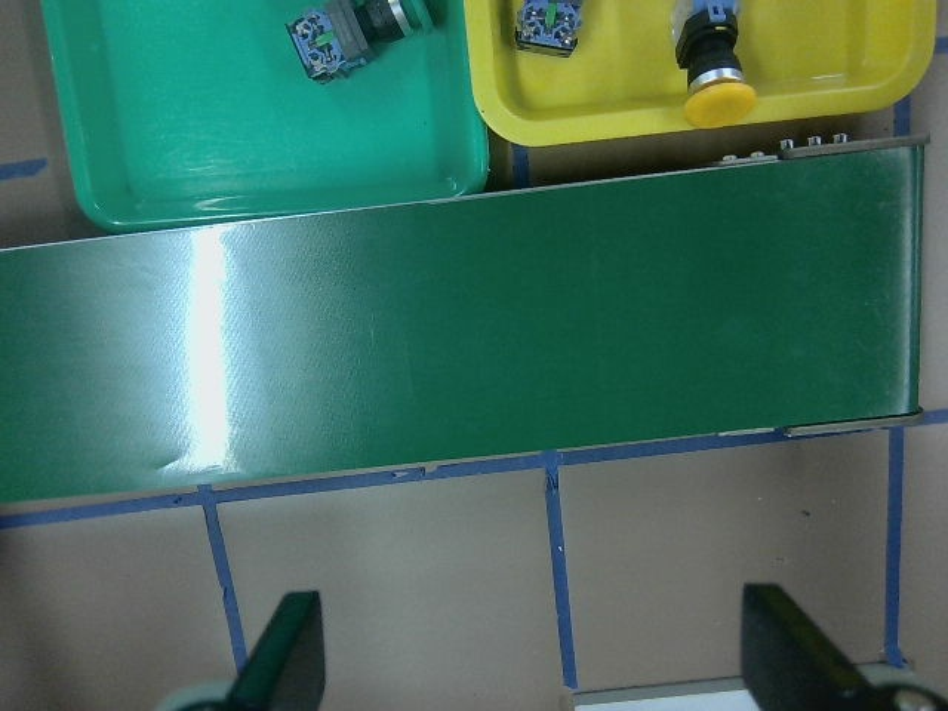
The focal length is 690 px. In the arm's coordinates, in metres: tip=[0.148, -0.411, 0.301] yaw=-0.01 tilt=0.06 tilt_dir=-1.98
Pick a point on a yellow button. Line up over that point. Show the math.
Yellow button: at (719, 104)
Where the gripper would land: (508, 387)
Offset right in the image ≈ 0.117 m
Offset up in the image ≈ 0.152 m
Image right, in the arm's axes = (cos(yaw), sin(yaw)) = (cos(-0.01), sin(-0.01)) = (1.000, -0.010)
Image up, in the arm's axes = (-sin(yaw), cos(yaw)) = (0.010, 1.000)
Move = offset right × image right + offset up × image up = 0.117 × (1.000, -0.010) + 0.152 × (0.010, 1.000) = (0.119, 0.151) m
New position = tip + move = (0.148, -0.411) + (0.119, 0.151) = (0.267, -0.260) m
Distance to move = √(0.119² + 0.151²) = 0.192 m
Lined up to begin with (within 0.02 m)? 0.192 ≥ 0.02, so no
